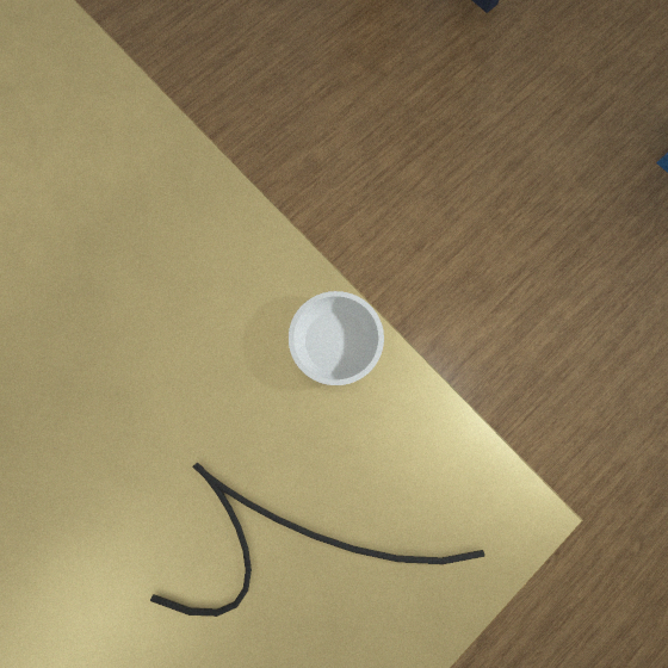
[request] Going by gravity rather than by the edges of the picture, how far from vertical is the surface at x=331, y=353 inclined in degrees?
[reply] 90
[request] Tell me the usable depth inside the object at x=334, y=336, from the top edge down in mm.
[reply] 22
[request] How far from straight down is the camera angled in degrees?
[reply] 11
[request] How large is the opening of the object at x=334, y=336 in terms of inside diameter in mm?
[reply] 78
